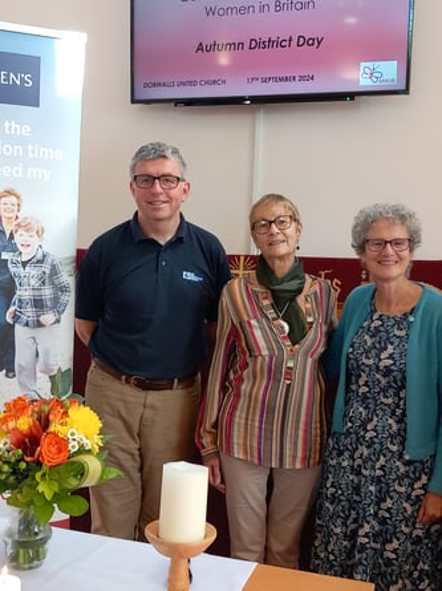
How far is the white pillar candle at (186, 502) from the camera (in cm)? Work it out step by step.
Edges: (186, 461), (181, 543)
Real size ≈ 12.9 cm
Size in pixels = sqrt((186 - 181)^2 + (543 - 461)^2) = 82 px
Focal length ≈ 630 px
Distance = focal length * real size / size in pixels = 630 * 12.9 / 82 = 99.1 cm
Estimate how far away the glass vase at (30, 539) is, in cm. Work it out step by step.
Edges: (27, 509), (27, 570)
Real size ≈ 12.6 cm
Size in pixels = 570 - 509 = 61 px
Distance = focal length * real size / size in pixels = 630 * 12.6 / 61 = 130.1 cm
